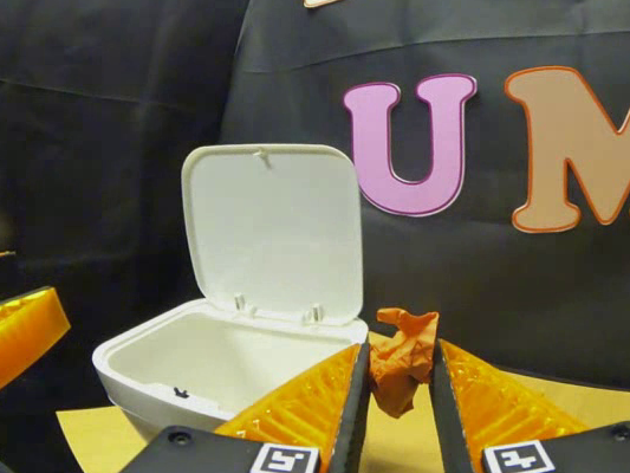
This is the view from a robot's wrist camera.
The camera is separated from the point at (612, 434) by 2.2 inches.
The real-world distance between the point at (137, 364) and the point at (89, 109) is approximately 33.4 inches.
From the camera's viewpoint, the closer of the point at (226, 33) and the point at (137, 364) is the point at (137, 364).
